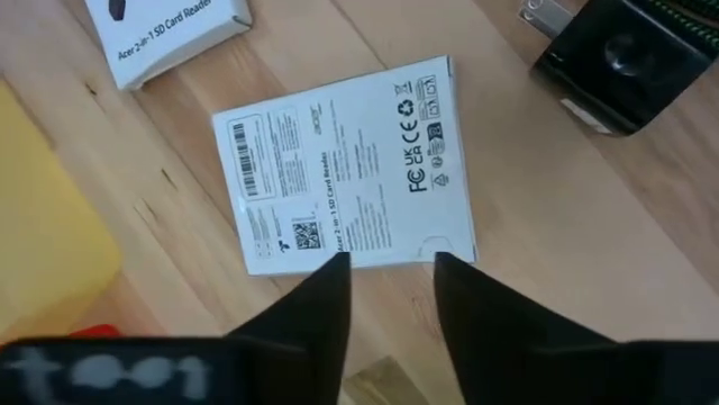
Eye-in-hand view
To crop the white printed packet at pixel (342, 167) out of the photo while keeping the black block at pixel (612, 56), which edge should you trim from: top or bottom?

bottom

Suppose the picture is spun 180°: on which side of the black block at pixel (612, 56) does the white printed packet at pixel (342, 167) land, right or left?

right

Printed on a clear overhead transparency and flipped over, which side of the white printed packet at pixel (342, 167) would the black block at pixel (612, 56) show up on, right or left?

left

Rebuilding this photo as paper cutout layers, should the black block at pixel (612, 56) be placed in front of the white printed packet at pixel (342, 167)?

yes

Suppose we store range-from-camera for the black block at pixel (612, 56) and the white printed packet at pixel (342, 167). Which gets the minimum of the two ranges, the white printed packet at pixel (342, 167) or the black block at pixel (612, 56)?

the black block

